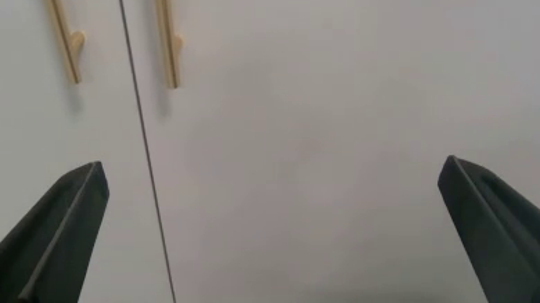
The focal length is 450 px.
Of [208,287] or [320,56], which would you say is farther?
[208,287]

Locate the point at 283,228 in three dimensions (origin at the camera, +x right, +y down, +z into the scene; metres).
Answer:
(0.013, 0.082, 0.474)

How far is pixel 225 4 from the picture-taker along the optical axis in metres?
0.327

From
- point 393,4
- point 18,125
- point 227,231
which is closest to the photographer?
point 393,4

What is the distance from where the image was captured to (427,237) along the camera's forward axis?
475 mm

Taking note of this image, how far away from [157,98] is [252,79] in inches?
3.23

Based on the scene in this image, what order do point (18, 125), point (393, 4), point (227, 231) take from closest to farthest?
1. point (393, 4)
2. point (18, 125)
3. point (227, 231)

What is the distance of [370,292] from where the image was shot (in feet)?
1.775

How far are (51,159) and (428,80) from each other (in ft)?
1.117

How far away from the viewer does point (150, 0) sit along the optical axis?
32.6cm

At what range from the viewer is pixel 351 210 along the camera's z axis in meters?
0.455

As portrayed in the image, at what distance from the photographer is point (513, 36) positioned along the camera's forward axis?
13.46 inches

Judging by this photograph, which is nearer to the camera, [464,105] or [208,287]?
[464,105]

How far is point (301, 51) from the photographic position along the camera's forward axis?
13.75 inches

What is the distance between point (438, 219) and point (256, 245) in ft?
0.621

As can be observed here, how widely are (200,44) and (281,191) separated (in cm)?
16.5

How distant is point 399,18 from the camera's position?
333mm

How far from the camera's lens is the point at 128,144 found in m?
0.406

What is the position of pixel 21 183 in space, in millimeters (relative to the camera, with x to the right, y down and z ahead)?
(-252, 32, 439)

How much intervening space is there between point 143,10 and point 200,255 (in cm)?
28.2

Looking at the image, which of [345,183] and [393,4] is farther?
[345,183]

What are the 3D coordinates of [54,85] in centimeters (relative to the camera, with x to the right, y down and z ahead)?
(-17.9, -5.5, 36.9)

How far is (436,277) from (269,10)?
0.364 m
